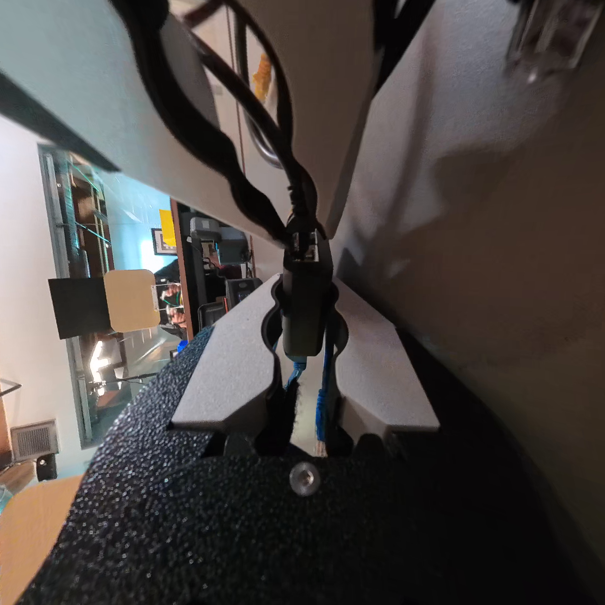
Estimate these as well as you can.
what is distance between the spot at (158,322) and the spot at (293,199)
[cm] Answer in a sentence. The straight-line distance between the spot at (158,322) and the spot at (293,199) is 165.2 centimetres.
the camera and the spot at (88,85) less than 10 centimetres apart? yes
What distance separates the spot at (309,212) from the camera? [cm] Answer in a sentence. In camera coordinates, the spot at (309,212) has a depth of 9.1 centimetres.
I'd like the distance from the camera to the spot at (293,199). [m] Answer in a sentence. From where the picture was taken, the spot at (293,199) is about 0.098 metres away.
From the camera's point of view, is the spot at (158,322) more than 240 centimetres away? no
